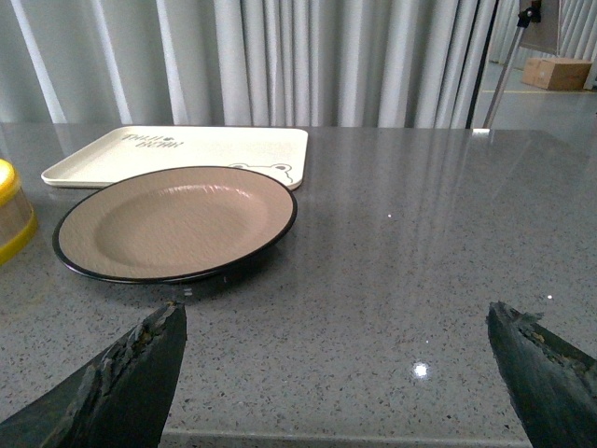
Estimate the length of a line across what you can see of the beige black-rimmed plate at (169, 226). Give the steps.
Physical span: about 21.7 cm
Opposite edges: (53, 244), (295, 206)
Span in pixels = sqrt((295 - 53)^2 + (244 - 206)^2) = 245 px
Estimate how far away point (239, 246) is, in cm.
34.9
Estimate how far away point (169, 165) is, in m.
0.593
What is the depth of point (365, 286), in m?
0.341
